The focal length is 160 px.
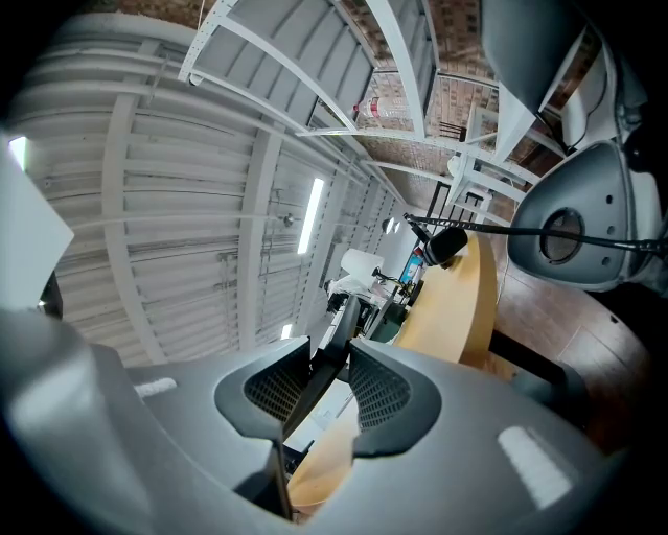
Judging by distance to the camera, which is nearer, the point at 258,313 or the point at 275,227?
the point at 275,227

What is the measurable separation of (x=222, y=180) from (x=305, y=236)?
137.5 cm

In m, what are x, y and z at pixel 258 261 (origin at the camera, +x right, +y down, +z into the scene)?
(-1.106, -0.083, 2.199)

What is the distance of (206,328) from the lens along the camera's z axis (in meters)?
2.175

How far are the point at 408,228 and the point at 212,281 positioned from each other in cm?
476.3

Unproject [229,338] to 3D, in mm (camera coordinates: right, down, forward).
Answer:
(-2088, 1420, 2690)

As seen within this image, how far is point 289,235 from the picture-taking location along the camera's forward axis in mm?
2885

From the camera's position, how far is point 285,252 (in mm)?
3016

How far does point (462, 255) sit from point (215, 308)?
3.015 m

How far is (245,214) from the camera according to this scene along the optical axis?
1644mm

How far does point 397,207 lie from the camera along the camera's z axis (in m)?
4.437

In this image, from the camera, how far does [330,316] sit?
4.944 meters

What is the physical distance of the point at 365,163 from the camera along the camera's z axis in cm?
285.8

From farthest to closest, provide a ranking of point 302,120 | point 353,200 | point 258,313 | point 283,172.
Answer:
point 353,200
point 258,313
point 283,172
point 302,120

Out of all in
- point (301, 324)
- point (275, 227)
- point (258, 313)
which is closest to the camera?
point (275, 227)

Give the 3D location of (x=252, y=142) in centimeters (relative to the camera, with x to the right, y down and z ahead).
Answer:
(-103.8, -158.7, 156.5)

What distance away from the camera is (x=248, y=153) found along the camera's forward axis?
1604mm

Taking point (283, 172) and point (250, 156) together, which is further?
point (283, 172)

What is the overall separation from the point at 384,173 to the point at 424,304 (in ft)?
13.211

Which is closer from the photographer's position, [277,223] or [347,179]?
[277,223]

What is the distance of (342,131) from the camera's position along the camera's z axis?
861 mm

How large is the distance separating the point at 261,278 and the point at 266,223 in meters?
1.055

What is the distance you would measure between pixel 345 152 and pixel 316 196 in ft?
4.676
